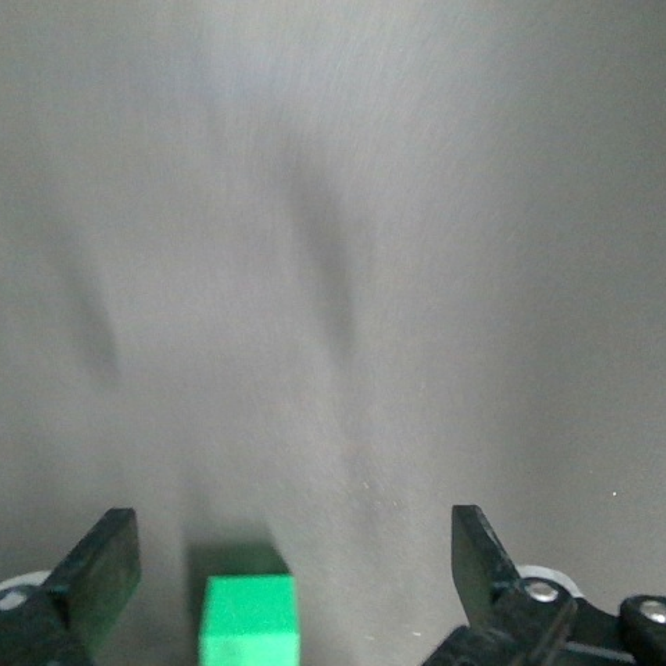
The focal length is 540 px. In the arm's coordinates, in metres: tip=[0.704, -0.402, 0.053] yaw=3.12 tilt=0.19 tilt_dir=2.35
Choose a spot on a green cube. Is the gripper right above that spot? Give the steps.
Green cube: at (250, 622)
Going straight down, the gripper lands at: (285, 459)
Error right in the image ≈ -0.017 m
Error up in the image ≈ -0.053 m
Image right, in the arm's axes = (cos(yaw), sin(yaw)) = (cos(3.12), sin(3.12)) = (-1.000, 0.022)
Image up, in the arm's axes = (-sin(yaw), cos(yaw)) = (-0.022, -1.000)
Move = error right × image right + error up × image up = -0.017 × (-1.000, 0.022) + (-0.053) × (-0.022, -1.000) = (0.018, 0.053) m
Goal = tip + move = (0.704, -0.402) + (0.018, 0.053) = (0.722, -0.349) m
Distance to move = √(0.018² + 0.053²) = 0.056 m
Lined up (within 0.02 m)? 0.056 ≥ 0.02, so no
